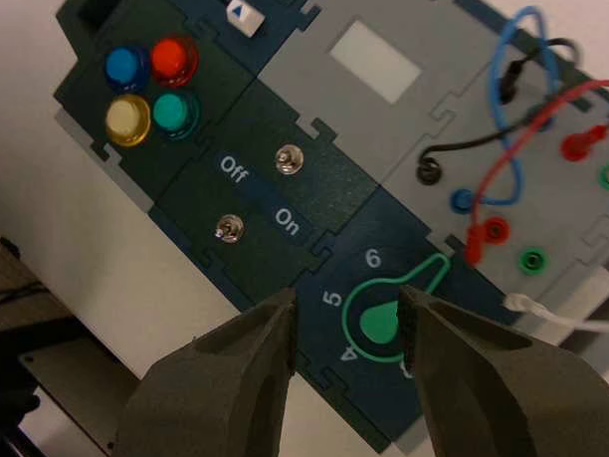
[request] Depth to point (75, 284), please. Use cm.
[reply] about 38.8 cm
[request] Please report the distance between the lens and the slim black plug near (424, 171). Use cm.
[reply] about 22.2 cm
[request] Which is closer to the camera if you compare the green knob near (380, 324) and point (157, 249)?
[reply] the green knob near (380, 324)
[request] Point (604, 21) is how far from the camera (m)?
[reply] about 0.277 m
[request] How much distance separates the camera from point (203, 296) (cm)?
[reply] about 35.3 cm
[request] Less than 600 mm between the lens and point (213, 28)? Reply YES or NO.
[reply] YES
